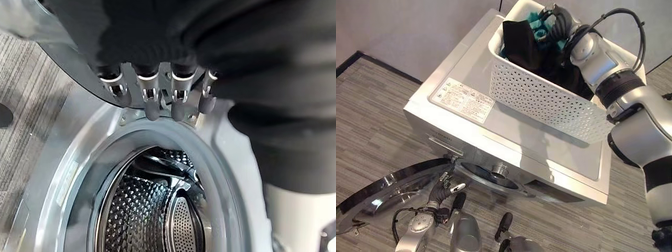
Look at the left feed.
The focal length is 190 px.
Distance of point (317, 173) from the lens? A rough figure will do. Answer in a sentence. I'd say 6 centimeters.
Now find how far point (317, 173) is from point (3, 49). A rough figure will do. Answer in a sentence. The distance is about 68 centimeters.
Could you estimate how far point (145, 179) is from the camera? A rough figure will do. Answer in a sentence. It's roughly 62 centimeters from the lens.
Tell me if point (3, 49) is nearer to the camera than 20 centimeters. Write 1 for yes and 0 for no. 0
Say the depth of point (299, 184). A rough figure will do. Answer in a sentence. It's 7 centimeters away.
How far away does point (133, 203) sit from the point where this was shot? A rough figure will do. Tell me briefly. Roughly 60 centimeters from the viewpoint.
Farther one, point (47, 111) or point (256, 179)? Tell me briefly. Point (47, 111), by depth.
I'm wondering how far point (256, 179) is from point (47, 111). A rough figure will do. Answer in a sentence. I get 61 centimeters.
